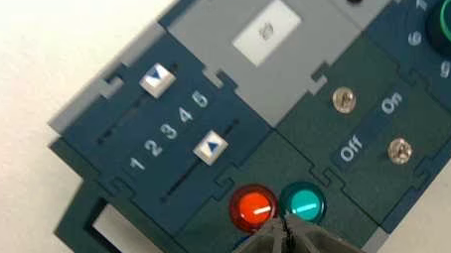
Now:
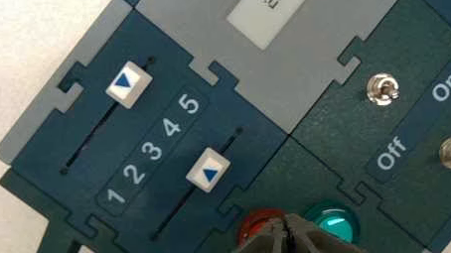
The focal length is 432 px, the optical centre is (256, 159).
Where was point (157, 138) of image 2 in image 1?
[174, 122]
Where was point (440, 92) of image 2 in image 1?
[387, 106]
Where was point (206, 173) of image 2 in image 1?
[209, 144]
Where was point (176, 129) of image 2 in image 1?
[189, 117]
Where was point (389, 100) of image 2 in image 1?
[349, 109]
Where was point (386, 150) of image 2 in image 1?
[347, 145]
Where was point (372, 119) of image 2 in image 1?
[336, 121]
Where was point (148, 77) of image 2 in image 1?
[172, 77]
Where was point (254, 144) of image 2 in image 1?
[247, 132]
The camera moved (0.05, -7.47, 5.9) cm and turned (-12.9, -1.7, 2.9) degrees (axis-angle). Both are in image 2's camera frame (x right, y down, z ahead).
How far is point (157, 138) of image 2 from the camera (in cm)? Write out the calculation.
Match in image 1: (174, 122)
Lens distortion: small
Corrected for the turn = (174, 122) rotated by (12.9, 1.7, -2.9) degrees = (180, 25)
Parallax in y = 25 − 138 = -113 px
Pixels from centre = 25 − 159 = -134 px
Depth = (focal length × move down − pixels from centre × move ahead) ÷ parallax = (432 × (-7.47) − (-134) × 5.9) ÷ (-113) = (-3227.04 − (-790.6)) ÷ (-113) = -2436.44 ÷ (-113) = 21.6 cm
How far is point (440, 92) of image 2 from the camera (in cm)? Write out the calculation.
Match in image 1: (387, 106)
Lens distortion: small
Corrected for the turn = (387, 106) rotated by (12.9, 1.7, -2.9) degrees = (404, -6)
Parallax in y = -6 − 92 = -98 px
Pixels from centre = -6 − 159 = -165 px
Depth = (focal length × move down − pixels from centre × move ahead) ÷ parallax = (432 × (-7.47) − (-165) × 5.9) ÷ (-98) = (-3227.04 − (-973.5)) ÷ (-98) = -2253.54 ÷ (-98) = 23.0 cm
